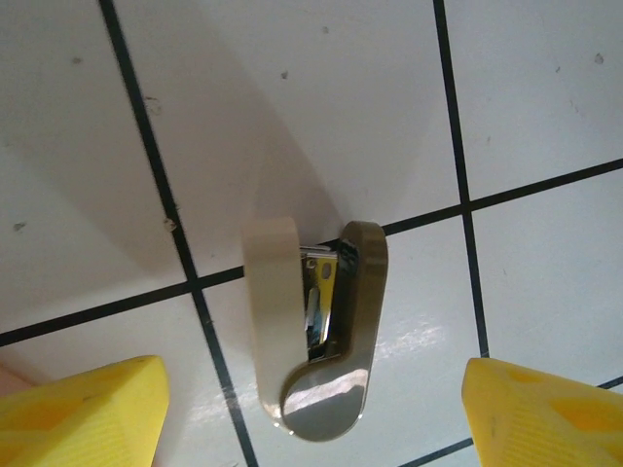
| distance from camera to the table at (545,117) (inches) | 5.6 |
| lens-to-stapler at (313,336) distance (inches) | 4.5 |
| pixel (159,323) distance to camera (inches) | 4.9 |
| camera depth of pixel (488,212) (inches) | 5.7 |
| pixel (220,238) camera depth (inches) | 4.8 |
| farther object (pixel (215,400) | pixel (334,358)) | pixel (215,400) |
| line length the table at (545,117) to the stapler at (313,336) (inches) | 4.6 |
